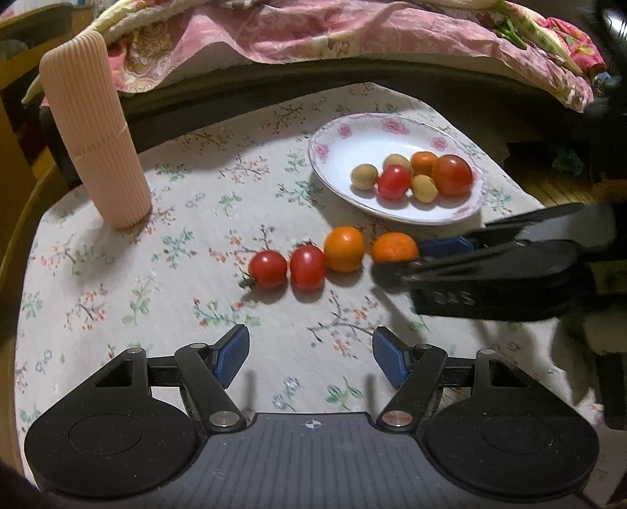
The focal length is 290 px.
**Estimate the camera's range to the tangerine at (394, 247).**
211mm

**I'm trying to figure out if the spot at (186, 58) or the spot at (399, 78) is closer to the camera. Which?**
the spot at (186, 58)

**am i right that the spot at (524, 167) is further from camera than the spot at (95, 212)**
yes

